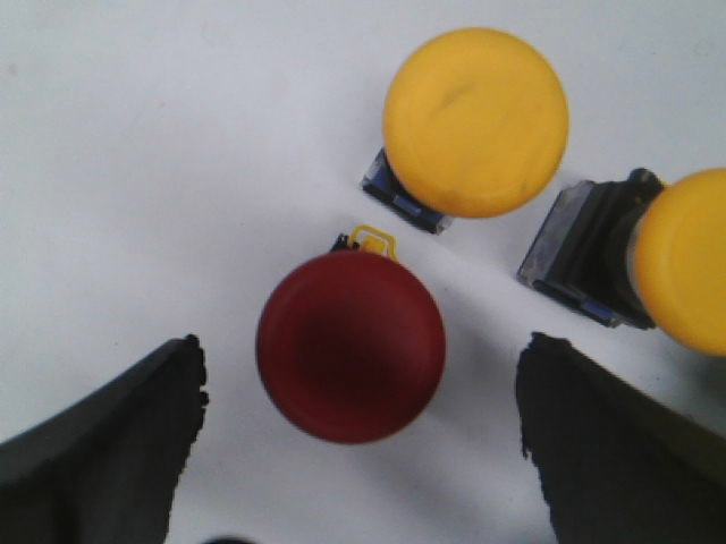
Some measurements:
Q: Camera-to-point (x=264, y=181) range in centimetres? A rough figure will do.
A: about 19 cm
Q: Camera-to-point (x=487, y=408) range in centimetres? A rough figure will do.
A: about 19 cm
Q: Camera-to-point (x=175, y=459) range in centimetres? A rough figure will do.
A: about 11 cm
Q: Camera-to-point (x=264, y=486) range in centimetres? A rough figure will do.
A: about 19 cm
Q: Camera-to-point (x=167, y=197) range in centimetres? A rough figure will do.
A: about 18 cm
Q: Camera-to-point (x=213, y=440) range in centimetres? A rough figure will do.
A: about 19 cm
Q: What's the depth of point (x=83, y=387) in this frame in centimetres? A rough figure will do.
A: about 18 cm
